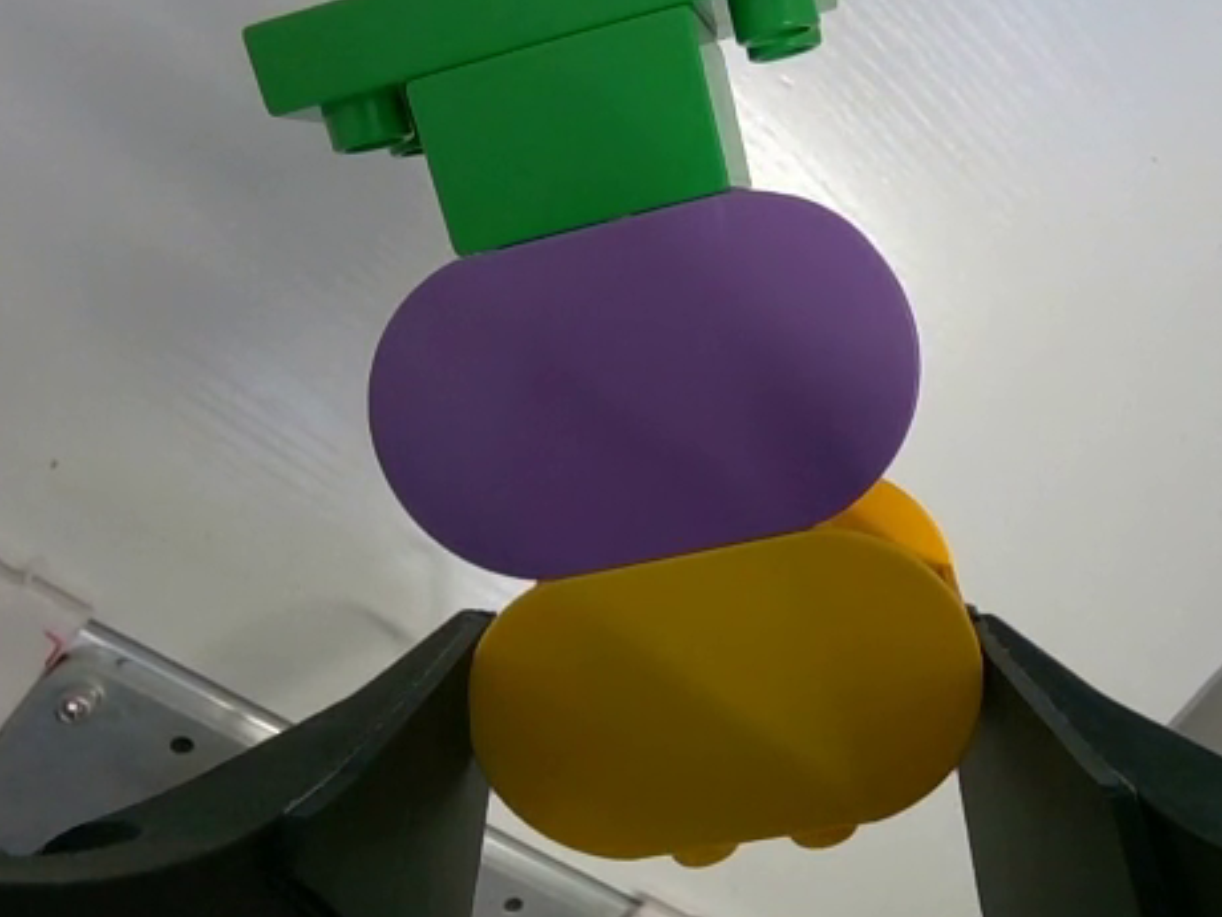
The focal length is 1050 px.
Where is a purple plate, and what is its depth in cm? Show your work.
Position in the image: (681, 378)
Edge pixels: (377, 458), (913, 322)
Apparent size = √((913 - 377)² + (458 - 322)²) = 553 px
True size ≈ 6.1 cm
Distance from the camera = focal length · true size / apparent size = 1050 · 6.1 / 553 = 11.6 cm
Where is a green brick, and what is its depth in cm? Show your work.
Position in the image: (609, 123)
Edge pixels: (555, 42), (602, 222)
Apparent size = √((602 - 555)² + (222 - 42)²) = 186 px
True size ≈ 1.9 cm
Distance from the camera = focal length · true size / apparent size = 1050 · 1.9 / 186 = 10.7 cm
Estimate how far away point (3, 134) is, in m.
0.244
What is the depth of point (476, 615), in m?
0.136
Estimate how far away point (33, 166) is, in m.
0.248
